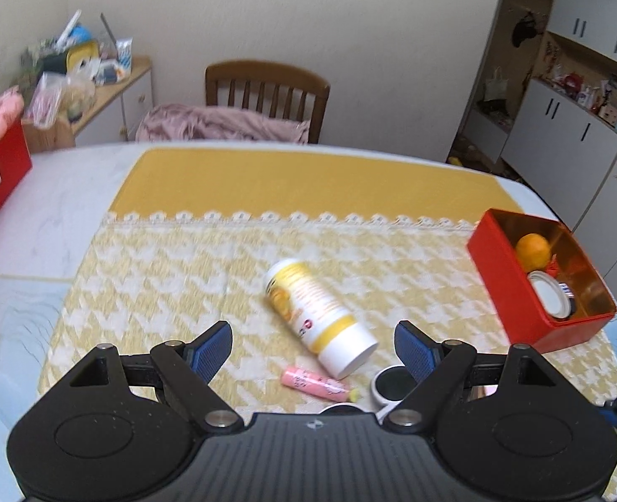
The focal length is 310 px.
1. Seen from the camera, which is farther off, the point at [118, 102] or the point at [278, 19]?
the point at [278, 19]
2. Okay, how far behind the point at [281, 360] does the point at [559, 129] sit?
136.3 centimetres
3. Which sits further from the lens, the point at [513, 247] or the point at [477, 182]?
the point at [477, 182]
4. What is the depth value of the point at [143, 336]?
24.4 centimetres
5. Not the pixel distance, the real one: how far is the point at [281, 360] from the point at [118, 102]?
80.1 centimetres
